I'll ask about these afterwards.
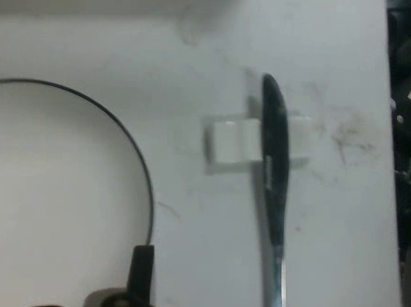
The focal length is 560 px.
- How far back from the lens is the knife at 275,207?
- Somewhere near 40 cm.
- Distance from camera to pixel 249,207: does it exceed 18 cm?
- yes
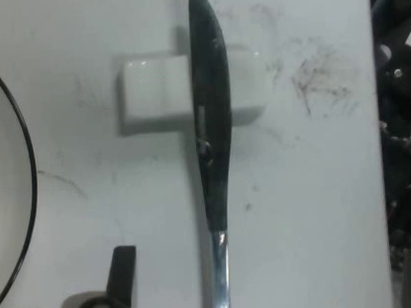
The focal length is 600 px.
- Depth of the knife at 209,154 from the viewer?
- 31 cm.
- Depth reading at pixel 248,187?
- 32 cm.
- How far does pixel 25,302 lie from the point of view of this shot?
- It's 31 cm away.
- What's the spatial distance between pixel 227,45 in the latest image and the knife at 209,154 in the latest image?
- That's roughly 7 cm.
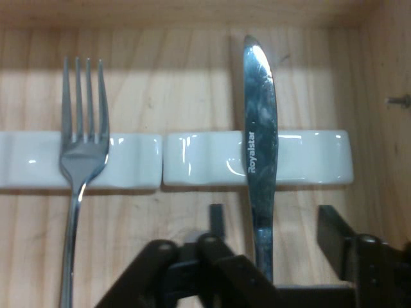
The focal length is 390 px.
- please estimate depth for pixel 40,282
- Maybe 21 cm.
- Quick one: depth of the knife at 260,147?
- 22 cm from the camera.
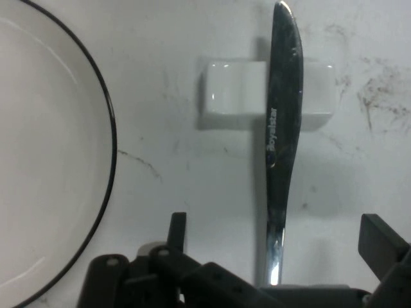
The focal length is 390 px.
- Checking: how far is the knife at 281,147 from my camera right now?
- About 22 cm.
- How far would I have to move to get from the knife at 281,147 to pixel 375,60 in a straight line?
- Looks like 8 cm.
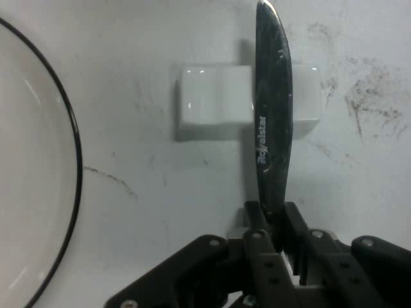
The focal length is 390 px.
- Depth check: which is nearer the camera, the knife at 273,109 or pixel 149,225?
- Closer: the knife at 273,109
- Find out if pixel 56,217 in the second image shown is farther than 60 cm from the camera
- no
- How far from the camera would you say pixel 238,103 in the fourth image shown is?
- It's roughly 22 cm from the lens.
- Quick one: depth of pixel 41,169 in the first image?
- Roughly 40 cm from the viewpoint.
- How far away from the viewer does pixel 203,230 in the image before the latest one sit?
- Close to 23 cm.
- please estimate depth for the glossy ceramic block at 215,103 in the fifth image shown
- It's about 20 cm away.
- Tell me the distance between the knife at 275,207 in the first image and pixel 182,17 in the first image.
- Close to 16 cm.
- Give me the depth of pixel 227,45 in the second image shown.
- Estimated at 33 cm.
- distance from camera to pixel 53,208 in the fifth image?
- Estimated at 21 cm.
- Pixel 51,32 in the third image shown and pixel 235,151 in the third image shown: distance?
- roughly 14 cm
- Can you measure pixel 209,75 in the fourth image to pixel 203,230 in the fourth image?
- Estimated: 9 cm.
